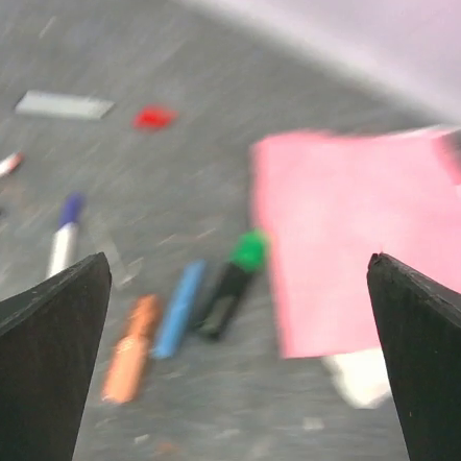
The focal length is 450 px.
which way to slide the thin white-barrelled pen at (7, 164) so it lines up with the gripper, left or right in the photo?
Right

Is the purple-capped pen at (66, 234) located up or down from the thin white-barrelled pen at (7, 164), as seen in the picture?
Down

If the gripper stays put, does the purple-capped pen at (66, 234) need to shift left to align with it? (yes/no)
No

